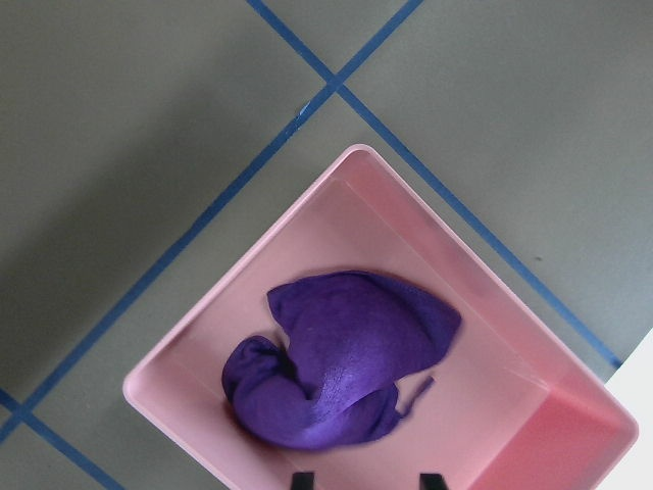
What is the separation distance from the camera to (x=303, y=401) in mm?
384

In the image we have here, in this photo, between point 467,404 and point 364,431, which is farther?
point 467,404

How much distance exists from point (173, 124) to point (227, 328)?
0.608ft

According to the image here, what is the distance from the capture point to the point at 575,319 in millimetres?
467

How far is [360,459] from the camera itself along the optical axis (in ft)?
1.42

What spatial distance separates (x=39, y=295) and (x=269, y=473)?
24.4cm

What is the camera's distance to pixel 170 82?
16.18 inches

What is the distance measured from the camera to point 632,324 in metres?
0.47

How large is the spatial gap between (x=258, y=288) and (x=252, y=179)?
9.8 centimetres

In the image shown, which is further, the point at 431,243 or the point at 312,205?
the point at 312,205

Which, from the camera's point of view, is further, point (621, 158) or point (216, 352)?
point (621, 158)

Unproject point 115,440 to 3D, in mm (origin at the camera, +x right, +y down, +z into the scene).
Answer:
(-185, 172, 410)

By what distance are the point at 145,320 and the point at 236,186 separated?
0.465 feet

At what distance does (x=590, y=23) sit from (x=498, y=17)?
3.81 inches

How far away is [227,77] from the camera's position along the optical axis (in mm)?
417

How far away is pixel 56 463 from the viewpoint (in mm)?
404

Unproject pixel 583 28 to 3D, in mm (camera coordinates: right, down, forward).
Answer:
(251, -212, 462)

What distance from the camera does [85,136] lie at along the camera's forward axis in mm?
402

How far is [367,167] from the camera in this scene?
1.190ft

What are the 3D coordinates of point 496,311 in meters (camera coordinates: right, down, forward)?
(0.152, 0.062, 0.426)

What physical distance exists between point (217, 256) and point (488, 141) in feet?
0.91
